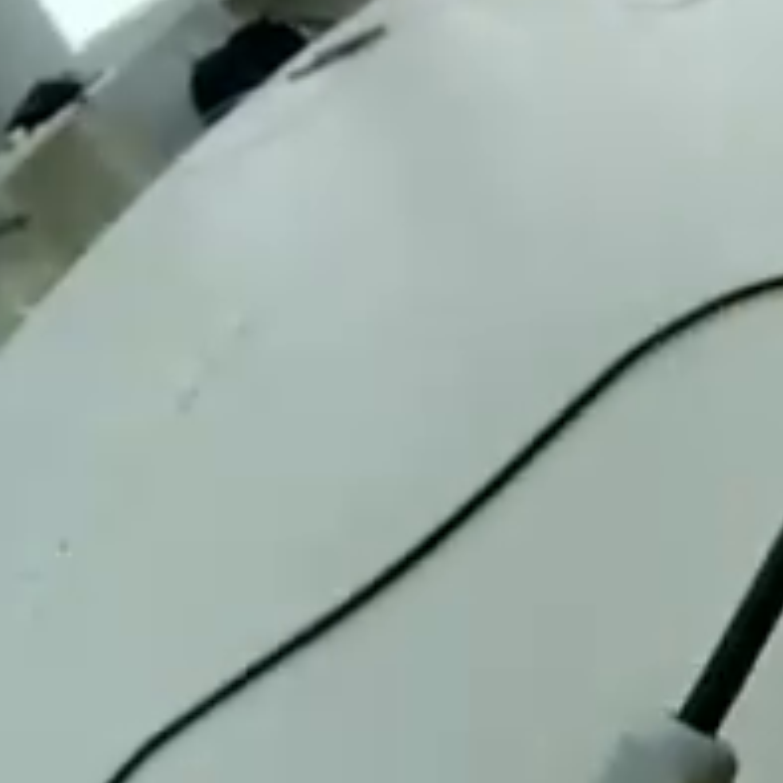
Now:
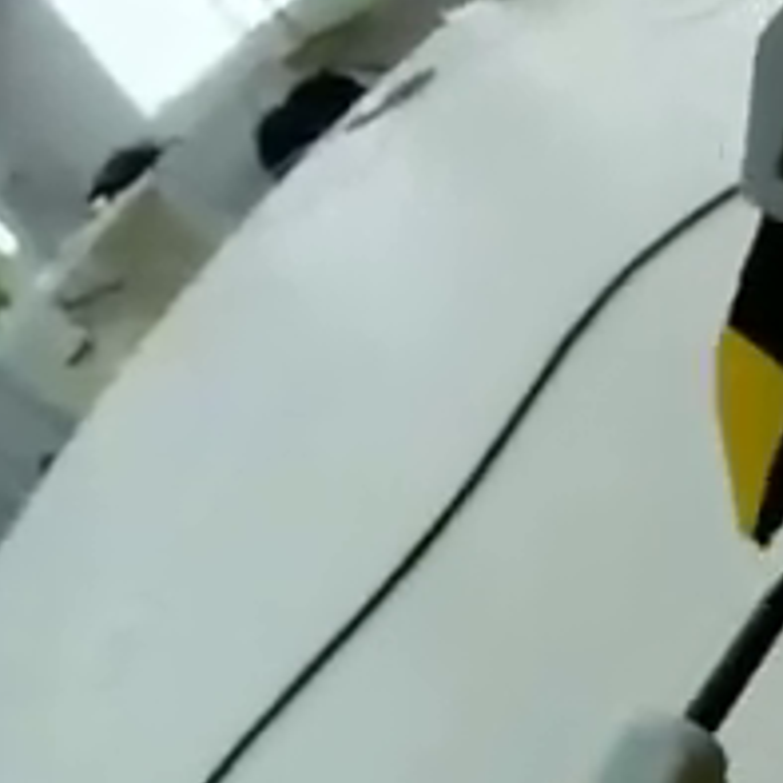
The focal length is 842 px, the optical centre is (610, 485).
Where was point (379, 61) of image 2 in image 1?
[323, 15]
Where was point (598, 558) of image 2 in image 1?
[571, 536]
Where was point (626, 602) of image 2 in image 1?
[603, 583]
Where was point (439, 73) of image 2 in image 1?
[388, 32]
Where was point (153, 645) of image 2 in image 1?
[67, 599]
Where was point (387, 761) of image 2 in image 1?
[340, 736]
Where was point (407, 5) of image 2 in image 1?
out of view
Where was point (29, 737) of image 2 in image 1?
out of view
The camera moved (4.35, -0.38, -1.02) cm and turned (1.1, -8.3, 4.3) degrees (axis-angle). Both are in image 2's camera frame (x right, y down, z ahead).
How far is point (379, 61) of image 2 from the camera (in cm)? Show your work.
Same point in image 1: (323, 15)
Lens distortion: too large to triangulate
Estimated depth ≈ 243.8 cm
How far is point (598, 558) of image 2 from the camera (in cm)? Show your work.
Same point in image 1: (571, 536)
Lens distortion: small
With the camera's turn undone = (571, 536) rotated by (-1.1, 8.3, -4.3) degrees = (698, 551)
Parallax in x = 698 − 598 = 100 px
Pixels from centre = 698 − 610 = 88 px
Depth = (focal length × move right − pixels from centre × move ahead) ÷ parallax = (842 × 4.35 − 88 × (-1.02)) ÷ 100 = (3662.7 − (-89.76)) ÷ 100 = 3752.46 ÷ 100 = 37.5 cm
